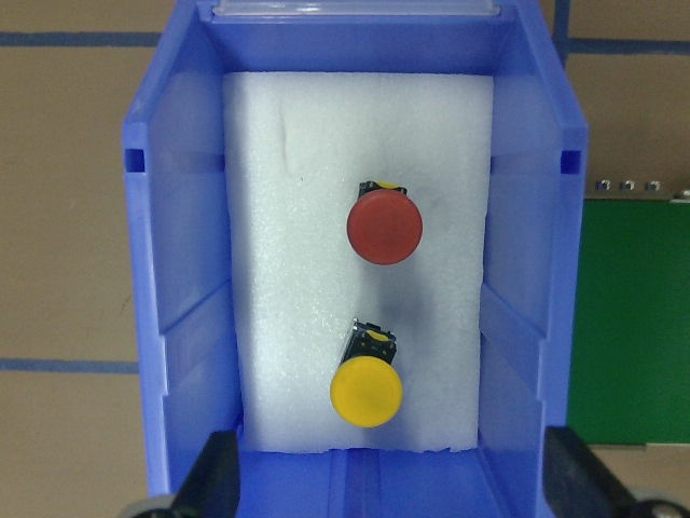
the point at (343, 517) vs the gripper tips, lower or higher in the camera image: lower
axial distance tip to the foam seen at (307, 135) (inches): 7
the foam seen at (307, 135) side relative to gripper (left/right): left
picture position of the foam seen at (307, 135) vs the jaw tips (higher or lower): higher
